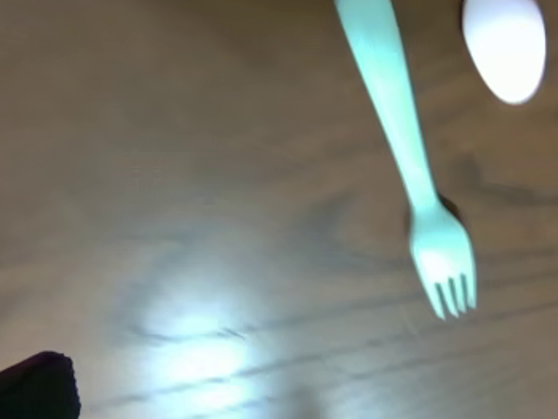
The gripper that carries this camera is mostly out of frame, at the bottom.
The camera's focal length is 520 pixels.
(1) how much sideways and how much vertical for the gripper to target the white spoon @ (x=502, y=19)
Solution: right: 79 mm, up: 54 mm
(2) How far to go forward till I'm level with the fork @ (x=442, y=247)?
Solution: about 139 mm
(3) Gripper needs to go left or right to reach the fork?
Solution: right
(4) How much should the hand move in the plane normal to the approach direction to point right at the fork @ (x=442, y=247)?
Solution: right: 58 mm, down: 43 mm
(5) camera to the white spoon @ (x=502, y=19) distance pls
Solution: about 220 mm
